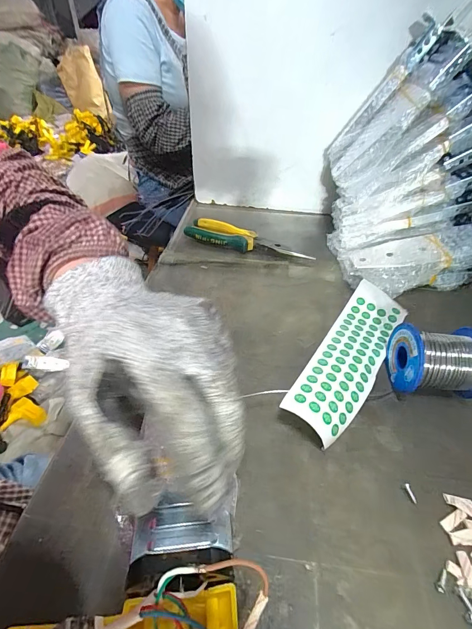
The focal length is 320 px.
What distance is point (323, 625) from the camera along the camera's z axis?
0.616 feet

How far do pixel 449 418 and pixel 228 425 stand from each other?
0.242 m

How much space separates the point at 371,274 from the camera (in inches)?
16.11

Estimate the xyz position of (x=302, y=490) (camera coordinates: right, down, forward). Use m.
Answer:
(0.049, 0.131, 0.240)

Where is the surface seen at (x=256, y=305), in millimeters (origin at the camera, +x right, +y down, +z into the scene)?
(26, -11, 395)

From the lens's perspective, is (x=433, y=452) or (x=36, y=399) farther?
(x=36, y=399)

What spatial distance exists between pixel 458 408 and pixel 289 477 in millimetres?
173

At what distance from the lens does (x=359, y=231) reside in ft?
1.479

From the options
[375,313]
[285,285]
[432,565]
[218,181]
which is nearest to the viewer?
[432,565]

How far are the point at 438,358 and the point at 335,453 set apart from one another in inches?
4.87

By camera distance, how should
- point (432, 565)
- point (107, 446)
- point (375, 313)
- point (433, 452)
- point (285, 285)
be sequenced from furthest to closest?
point (285, 285)
point (375, 313)
point (433, 452)
point (432, 565)
point (107, 446)

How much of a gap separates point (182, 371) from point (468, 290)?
44.0 centimetres

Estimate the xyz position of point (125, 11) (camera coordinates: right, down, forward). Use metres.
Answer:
(-0.266, -0.733, 0.779)

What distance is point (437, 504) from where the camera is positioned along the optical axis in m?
0.236

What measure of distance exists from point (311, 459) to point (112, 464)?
0.169m

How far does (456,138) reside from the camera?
376 millimetres

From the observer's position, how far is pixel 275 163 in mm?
540

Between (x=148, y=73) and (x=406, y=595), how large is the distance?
3.437 ft

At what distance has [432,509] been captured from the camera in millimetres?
234

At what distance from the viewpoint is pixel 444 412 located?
11.47 inches

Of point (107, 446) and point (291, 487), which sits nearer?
point (107, 446)

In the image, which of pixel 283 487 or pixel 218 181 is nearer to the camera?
pixel 283 487

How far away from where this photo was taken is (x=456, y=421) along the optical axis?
0.285 meters
